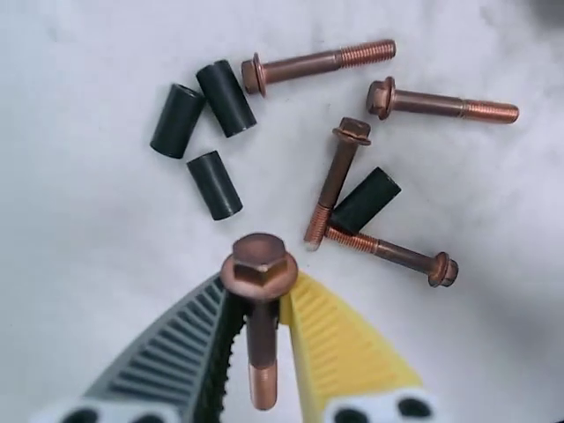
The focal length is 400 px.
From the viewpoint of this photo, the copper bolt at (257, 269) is 108 mm away.
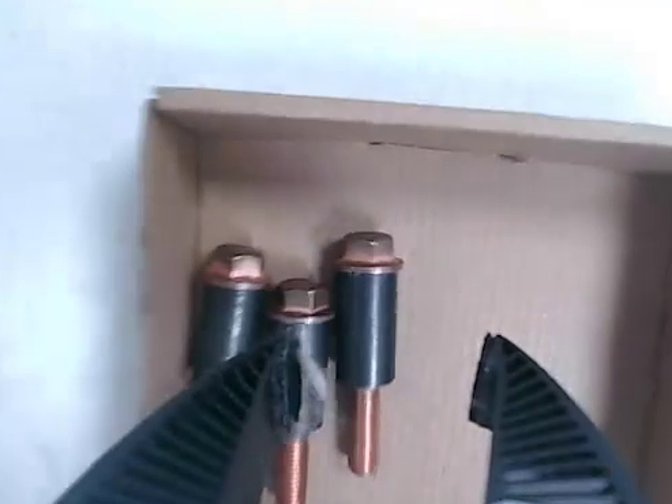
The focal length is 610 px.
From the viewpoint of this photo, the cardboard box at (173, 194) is 159 mm away.
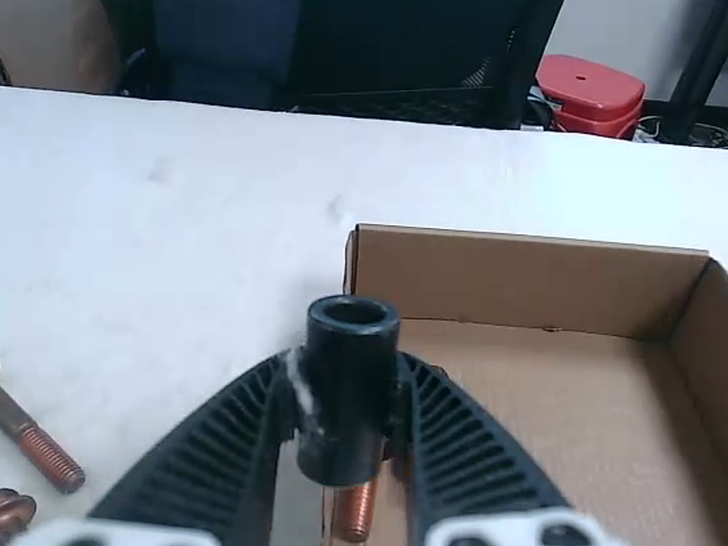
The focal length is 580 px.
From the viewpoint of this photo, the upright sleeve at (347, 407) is 122 mm away.
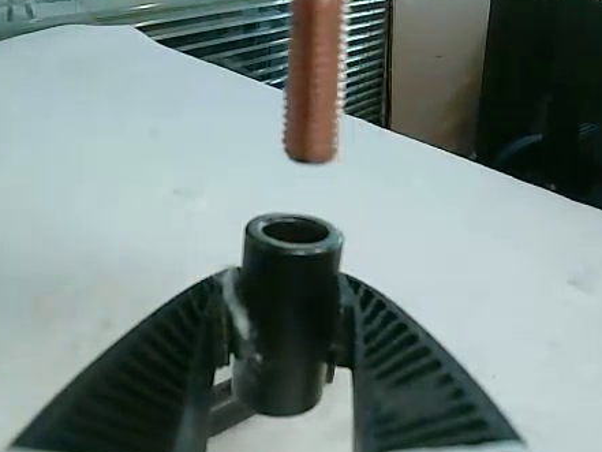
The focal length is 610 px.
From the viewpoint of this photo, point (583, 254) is 381 mm away.
